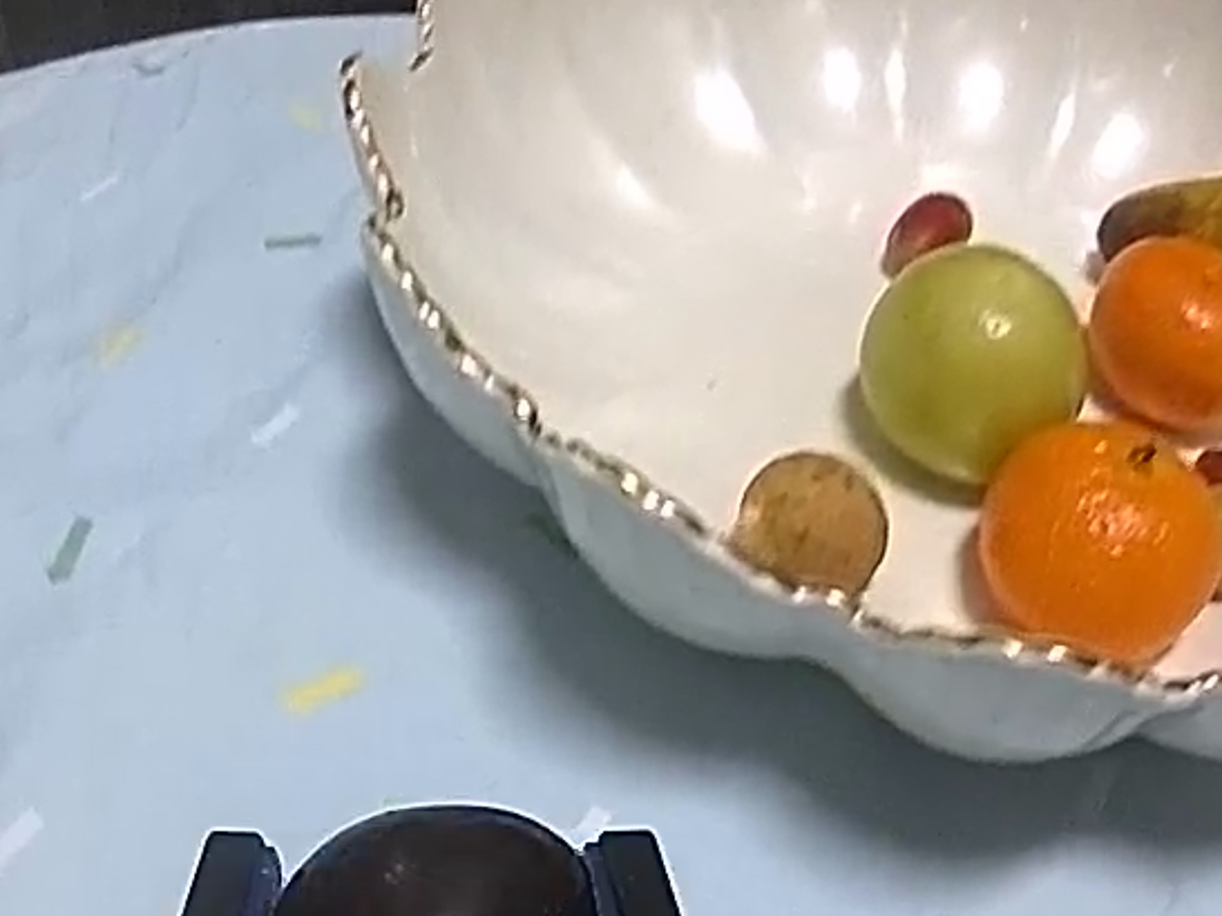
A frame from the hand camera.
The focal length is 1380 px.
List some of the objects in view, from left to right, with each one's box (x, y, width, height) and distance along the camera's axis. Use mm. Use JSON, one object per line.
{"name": "green round fruit", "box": [858, 241, 228, 246], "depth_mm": 251}
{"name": "orange tangerine", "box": [974, 420, 248, 248], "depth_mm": 224}

